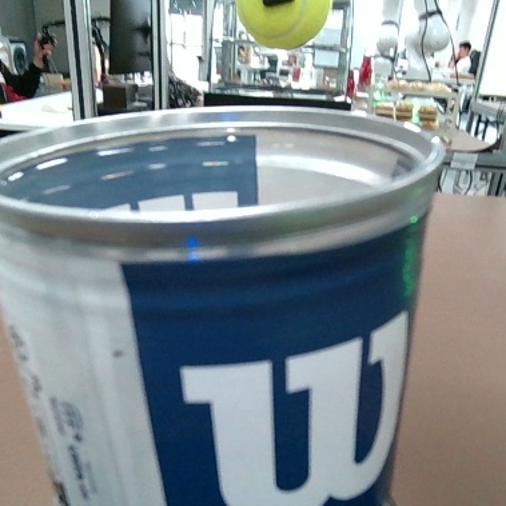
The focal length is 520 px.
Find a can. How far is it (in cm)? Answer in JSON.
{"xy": [204, 270], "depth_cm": 5.8}
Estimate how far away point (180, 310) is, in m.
0.06
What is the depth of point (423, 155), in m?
0.09
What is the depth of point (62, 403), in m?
0.07
